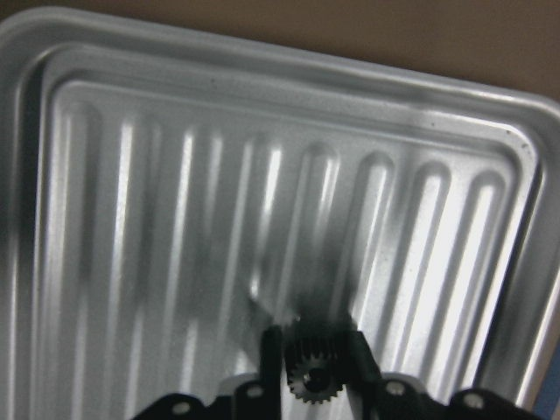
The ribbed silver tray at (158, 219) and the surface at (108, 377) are 66 mm apart.
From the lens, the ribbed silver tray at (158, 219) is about 143 mm away.
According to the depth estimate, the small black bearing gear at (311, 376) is 141 mm from the camera.
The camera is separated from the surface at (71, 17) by 116 mm.
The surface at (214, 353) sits 154 mm from the camera.
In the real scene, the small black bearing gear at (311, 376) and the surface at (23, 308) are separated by 107 mm, point to point.
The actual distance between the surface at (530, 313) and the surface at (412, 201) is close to 62 mm.
